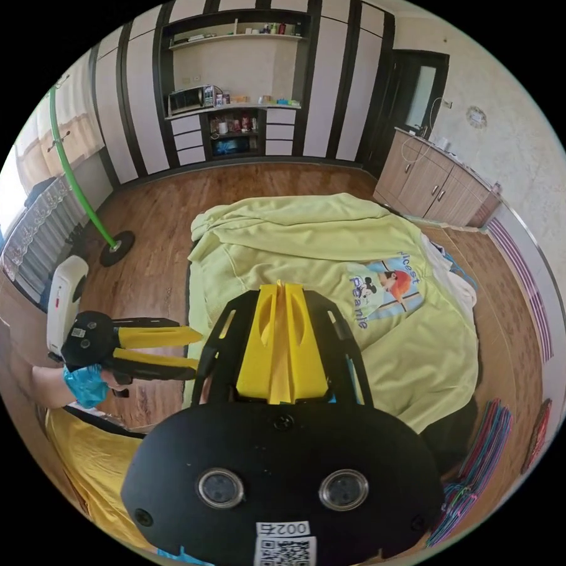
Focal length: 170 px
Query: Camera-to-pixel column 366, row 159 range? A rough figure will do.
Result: 2.5 meters.
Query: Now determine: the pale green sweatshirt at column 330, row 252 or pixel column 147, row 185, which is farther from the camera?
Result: Pixel column 147, row 185.
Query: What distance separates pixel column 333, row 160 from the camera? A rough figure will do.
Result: 2.6 meters.
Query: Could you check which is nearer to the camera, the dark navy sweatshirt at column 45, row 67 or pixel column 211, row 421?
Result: Can't see any dark navy sweatshirt.
